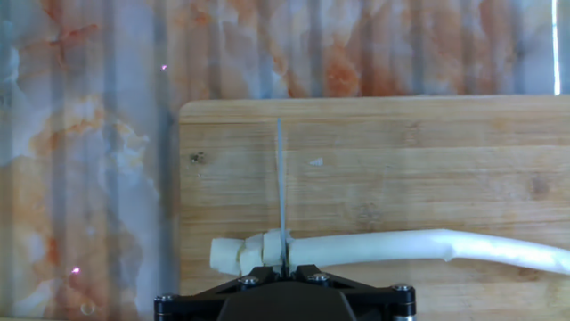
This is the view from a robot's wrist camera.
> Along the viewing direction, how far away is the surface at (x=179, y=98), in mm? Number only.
314
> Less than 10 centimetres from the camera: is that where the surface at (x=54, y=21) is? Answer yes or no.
No
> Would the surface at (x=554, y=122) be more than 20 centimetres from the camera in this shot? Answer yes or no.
Yes
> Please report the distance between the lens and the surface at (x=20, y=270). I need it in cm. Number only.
30.7
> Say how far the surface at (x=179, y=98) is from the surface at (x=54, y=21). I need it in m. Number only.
0.114
